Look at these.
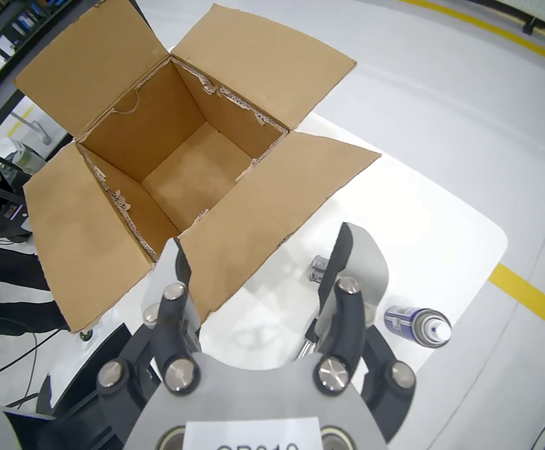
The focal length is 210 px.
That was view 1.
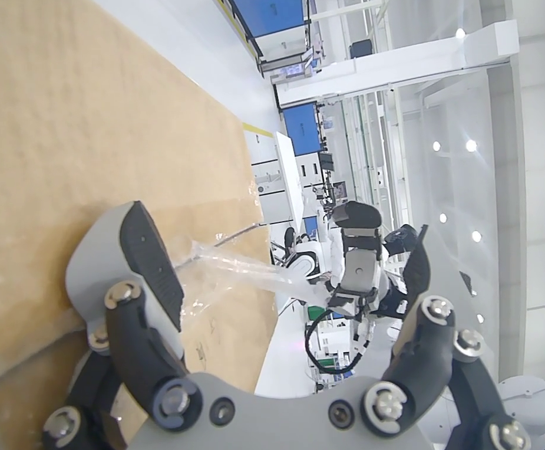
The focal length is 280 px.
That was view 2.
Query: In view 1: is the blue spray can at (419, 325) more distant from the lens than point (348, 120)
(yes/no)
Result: No
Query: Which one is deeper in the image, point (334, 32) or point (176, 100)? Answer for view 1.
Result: Point (334, 32)
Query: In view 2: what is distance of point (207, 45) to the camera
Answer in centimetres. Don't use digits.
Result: Two hundred sixty-six centimetres
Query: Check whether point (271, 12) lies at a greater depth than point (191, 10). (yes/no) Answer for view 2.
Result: Yes
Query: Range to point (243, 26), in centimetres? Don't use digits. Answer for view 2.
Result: Four hundred twenty-five centimetres
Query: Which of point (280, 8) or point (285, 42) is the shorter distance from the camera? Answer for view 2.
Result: Point (280, 8)
